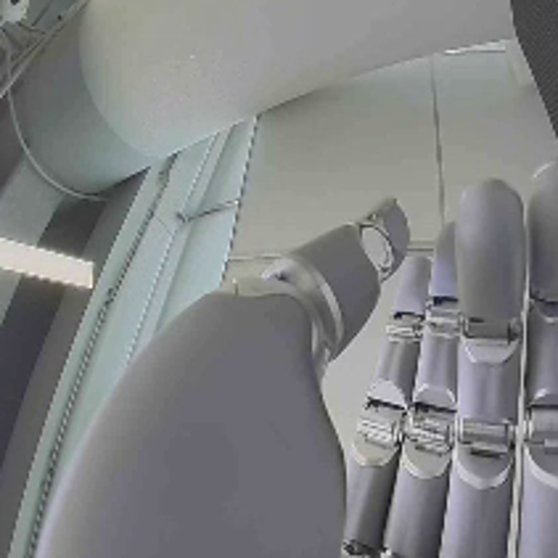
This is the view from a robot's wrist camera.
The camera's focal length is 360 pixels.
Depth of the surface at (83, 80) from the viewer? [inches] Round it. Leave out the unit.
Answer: 54
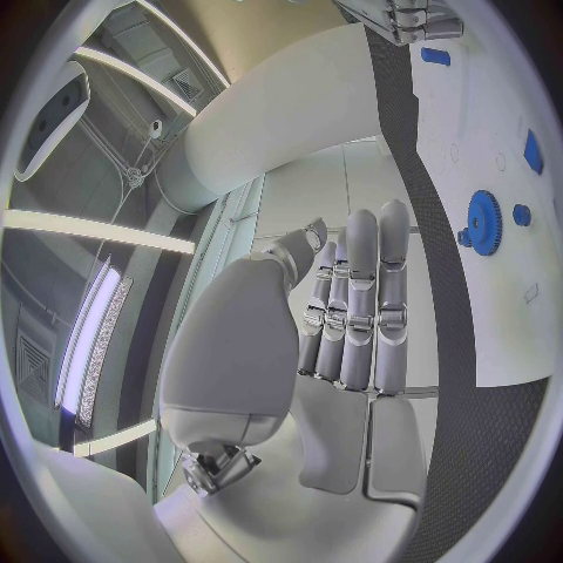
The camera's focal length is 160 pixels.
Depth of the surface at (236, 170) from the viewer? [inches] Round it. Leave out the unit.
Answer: 49
